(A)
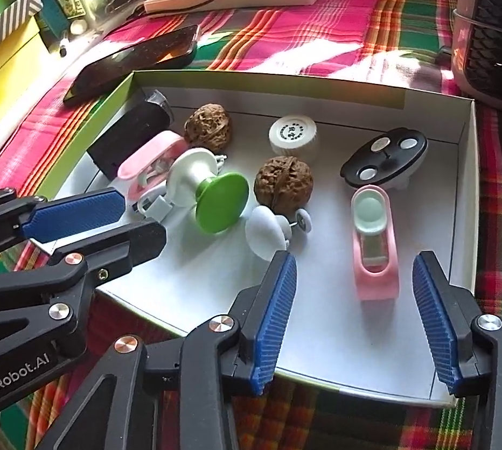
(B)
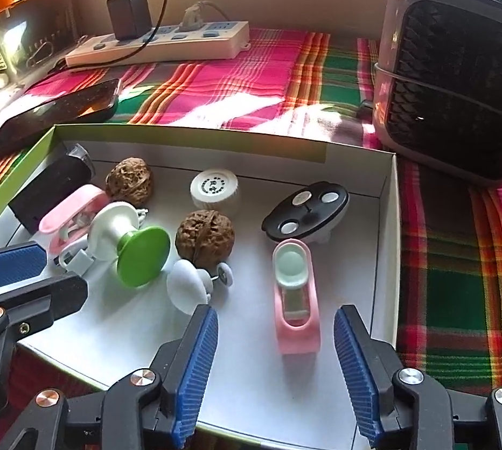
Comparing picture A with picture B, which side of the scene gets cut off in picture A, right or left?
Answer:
right
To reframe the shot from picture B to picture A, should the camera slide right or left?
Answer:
left
